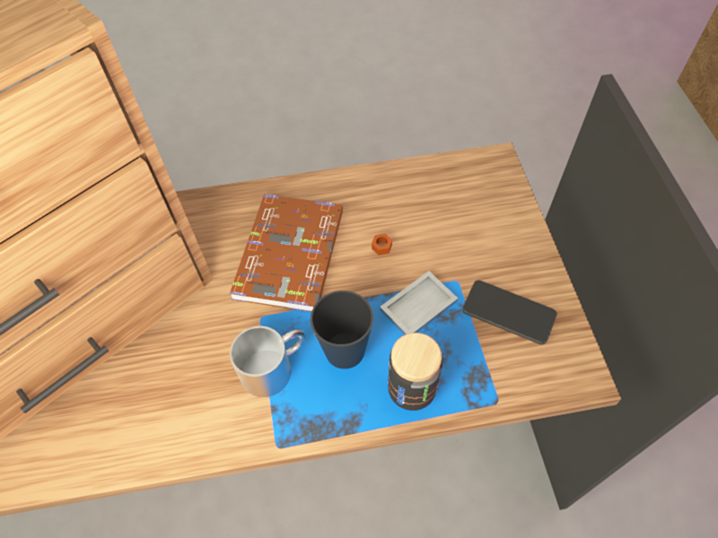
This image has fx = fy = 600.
Of the cup at (342, 327) and the spot at pixel (622, 276), the more remote from the camera is the spot at pixel (622, 276).
The cup at (342, 327) and the spot at pixel (305, 105) are 181 cm apart.
The tray at (418, 304) is at a depth of 99 cm.
Out of the spot at pixel (230, 181) and the phone at (510, 312), the one further from the camera is the spot at pixel (230, 181).
